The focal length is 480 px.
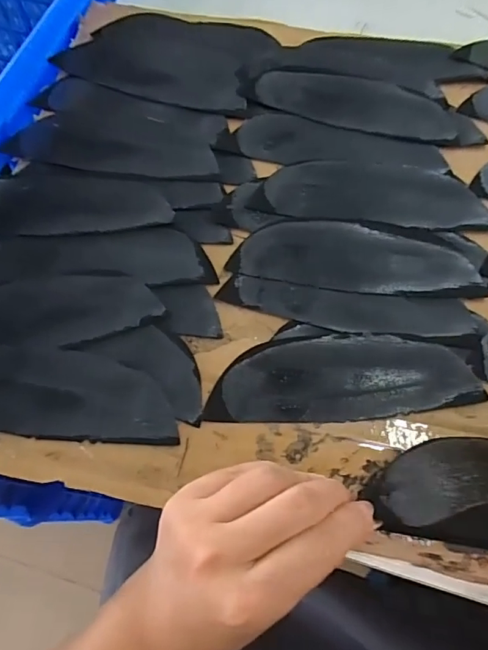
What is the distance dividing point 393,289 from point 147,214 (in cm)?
15.8

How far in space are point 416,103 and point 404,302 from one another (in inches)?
6.02

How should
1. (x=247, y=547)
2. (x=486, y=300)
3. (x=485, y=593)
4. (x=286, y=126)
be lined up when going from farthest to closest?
(x=286, y=126), (x=486, y=300), (x=485, y=593), (x=247, y=547)

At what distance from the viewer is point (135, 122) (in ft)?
1.072

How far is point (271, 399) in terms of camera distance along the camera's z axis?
0.263 metres

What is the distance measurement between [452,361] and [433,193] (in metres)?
0.109

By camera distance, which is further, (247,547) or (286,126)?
(286,126)

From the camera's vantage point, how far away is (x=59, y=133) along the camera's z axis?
1.083ft

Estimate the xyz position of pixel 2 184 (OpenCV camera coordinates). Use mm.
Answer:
(-157, -91, 309)

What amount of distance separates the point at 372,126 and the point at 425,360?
165 mm

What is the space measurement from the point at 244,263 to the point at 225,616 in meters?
0.183

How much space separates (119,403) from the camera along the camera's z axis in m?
0.259

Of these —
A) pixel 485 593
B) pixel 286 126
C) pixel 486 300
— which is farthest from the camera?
pixel 286 126

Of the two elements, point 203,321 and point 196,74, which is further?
point 196,74

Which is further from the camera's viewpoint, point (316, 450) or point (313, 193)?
point (313, 193)

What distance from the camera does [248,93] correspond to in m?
0.335

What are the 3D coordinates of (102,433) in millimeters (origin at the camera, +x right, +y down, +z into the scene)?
(-75, 57, 254)

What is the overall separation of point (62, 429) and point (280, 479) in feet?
0.398

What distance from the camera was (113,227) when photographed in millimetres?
296

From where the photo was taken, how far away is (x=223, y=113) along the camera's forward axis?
0.330m

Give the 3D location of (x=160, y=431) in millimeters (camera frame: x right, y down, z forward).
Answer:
(-45, 57, 256)

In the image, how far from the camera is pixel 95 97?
0.340 meters

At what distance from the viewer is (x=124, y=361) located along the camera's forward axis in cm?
26.9
